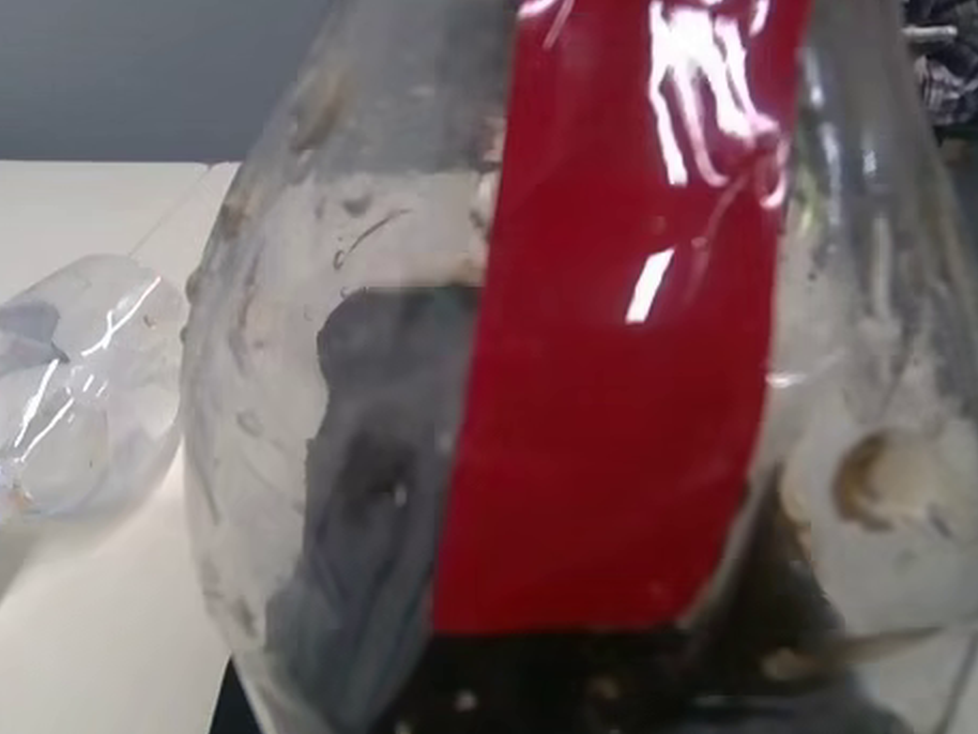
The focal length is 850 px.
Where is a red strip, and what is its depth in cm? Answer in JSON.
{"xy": [617, 384], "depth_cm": 6.3}
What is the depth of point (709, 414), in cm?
6.4
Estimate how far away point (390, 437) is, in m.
0.068
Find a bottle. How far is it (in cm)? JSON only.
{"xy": [598, 598], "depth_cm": 6.4}
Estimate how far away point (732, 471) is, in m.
0.065
